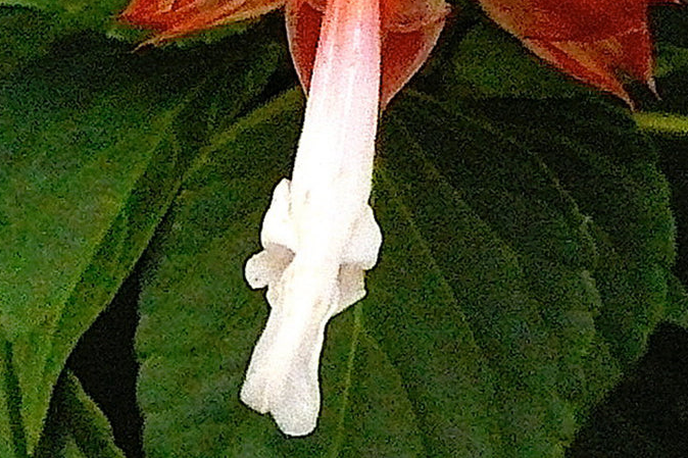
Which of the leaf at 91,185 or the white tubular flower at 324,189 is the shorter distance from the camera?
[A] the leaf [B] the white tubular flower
[B]

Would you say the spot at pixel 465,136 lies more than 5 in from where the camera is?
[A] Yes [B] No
[A]

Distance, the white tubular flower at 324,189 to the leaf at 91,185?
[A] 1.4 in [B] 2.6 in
[A]

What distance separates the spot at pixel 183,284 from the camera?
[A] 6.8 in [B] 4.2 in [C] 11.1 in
[A]

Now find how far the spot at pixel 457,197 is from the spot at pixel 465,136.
0.2 in

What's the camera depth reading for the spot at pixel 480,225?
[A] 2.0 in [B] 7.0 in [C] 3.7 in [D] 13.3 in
[B]

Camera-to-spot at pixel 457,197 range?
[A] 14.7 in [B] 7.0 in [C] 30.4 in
[B]

